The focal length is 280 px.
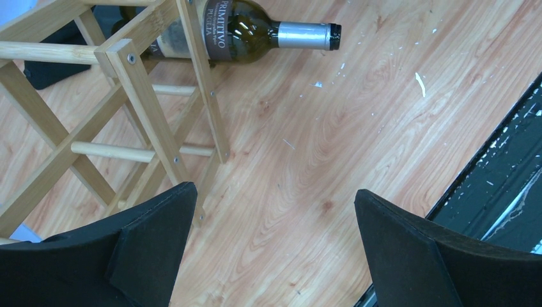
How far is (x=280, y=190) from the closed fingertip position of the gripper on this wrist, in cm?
26.1

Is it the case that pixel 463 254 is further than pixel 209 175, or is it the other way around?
pixel 209 175

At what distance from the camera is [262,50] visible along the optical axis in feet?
1.041

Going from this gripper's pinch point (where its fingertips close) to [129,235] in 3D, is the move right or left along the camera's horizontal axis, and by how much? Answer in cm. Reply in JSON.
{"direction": "left", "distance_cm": 4.4}

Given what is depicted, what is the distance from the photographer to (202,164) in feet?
1.401

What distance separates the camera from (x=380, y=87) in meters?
0.378

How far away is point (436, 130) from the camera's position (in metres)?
0.368

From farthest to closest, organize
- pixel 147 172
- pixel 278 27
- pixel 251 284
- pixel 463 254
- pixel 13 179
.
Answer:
pixel 13 179, pixel 251 284, pixel 278 27, pixel 147 172, pixel 463 254

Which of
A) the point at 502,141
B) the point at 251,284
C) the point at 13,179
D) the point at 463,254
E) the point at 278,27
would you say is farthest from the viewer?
the point at 13,179

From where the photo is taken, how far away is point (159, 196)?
0.118 meters

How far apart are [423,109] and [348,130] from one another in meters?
0.103

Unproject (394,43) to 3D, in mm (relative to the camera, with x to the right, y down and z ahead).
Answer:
(161, -153, 372)

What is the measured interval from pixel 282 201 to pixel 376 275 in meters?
0.294

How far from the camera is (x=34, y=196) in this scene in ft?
0.803

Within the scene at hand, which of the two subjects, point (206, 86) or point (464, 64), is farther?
point (464, 64)

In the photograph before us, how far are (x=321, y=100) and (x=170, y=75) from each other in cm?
23.6

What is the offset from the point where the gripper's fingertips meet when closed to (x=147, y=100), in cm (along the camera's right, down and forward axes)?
(-9.8, -6.2, 6.3)

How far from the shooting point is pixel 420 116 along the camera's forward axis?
371mm

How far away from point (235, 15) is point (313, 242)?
315 millimetres

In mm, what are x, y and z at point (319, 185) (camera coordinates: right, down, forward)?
(62, 41, 398)

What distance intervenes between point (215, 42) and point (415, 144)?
28.7 cm

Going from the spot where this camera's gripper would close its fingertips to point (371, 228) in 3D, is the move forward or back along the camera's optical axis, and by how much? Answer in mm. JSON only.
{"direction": "back", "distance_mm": 28}

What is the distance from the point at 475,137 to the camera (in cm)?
36.0

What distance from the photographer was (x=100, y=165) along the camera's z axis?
457 mm

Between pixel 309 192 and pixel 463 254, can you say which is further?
pixel 309 192

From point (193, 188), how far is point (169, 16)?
6.89 inches

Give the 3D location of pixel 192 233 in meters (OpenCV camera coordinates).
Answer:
(-0.132, 0.121, 0.435)
